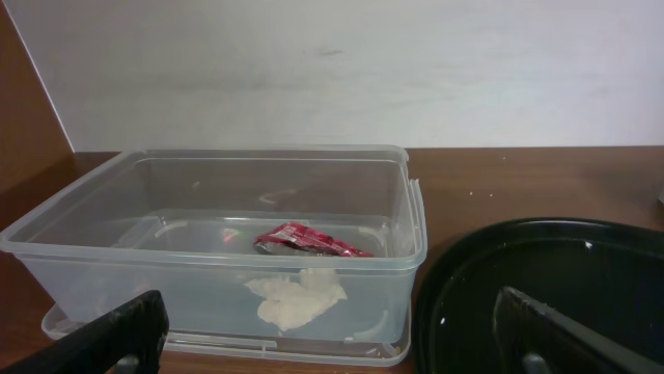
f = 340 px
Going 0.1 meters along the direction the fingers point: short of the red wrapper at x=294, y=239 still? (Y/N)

Y

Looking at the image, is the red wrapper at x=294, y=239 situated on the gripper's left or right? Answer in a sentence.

Measured against the claw, the red wrapper at x=294, y=239 lies left.

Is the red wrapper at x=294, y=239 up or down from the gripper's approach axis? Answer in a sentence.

In gripper coordinates, the vertical direction toward the red wrapper at x=294, y=239 is down.

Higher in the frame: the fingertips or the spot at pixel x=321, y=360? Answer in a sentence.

The fingertips are higher in the frame.

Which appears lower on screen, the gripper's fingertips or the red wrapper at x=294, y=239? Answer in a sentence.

The gripper's fingertips are lower in the 2D image.

